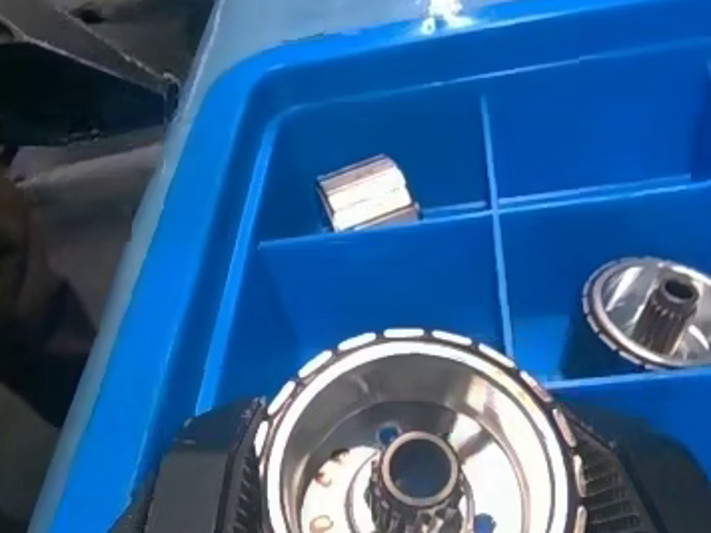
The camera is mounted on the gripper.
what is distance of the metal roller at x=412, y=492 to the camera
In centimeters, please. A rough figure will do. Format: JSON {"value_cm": 8}
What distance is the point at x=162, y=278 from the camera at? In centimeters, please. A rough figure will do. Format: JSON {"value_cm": 15}
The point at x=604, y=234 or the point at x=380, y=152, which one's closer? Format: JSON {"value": "point at x=604, y=234"}
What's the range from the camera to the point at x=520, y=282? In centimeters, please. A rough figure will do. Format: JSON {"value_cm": 19}
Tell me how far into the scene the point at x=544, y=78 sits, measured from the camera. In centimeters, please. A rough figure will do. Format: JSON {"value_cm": 20}
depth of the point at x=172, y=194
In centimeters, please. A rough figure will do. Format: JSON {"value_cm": 18}
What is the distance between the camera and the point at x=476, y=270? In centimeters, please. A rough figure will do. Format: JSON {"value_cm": 18}
